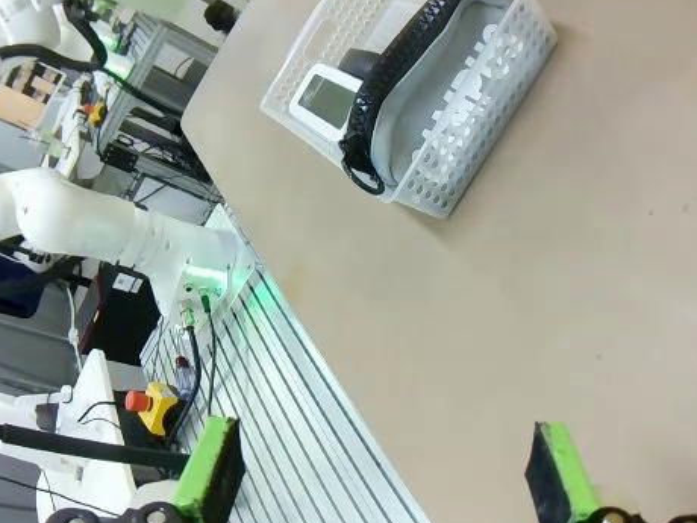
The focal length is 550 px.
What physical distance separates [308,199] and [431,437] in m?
0.325

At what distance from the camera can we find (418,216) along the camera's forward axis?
1.639ft

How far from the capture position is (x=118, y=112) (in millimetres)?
2142

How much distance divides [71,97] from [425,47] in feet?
8.469

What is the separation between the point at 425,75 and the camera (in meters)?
0.439

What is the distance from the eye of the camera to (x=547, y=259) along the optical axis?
1.279 ft

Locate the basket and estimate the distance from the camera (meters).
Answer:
(323,28), 0.616 meters

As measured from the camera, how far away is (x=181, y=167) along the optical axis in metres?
2.673

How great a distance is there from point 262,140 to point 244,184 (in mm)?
68

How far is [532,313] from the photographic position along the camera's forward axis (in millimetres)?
387

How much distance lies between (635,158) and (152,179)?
2.865m

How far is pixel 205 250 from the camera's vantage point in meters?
0.951

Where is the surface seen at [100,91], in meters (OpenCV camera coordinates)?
(-1.107, -0.757, 2.208)

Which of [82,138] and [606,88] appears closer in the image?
[606,88]

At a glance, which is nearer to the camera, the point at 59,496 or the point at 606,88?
the point at 606,88

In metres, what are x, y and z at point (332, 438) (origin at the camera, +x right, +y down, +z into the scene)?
(-0.021, 0.231, 0.692)

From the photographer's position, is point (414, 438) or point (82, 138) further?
point (82, 138)

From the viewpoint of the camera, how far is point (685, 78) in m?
0.337
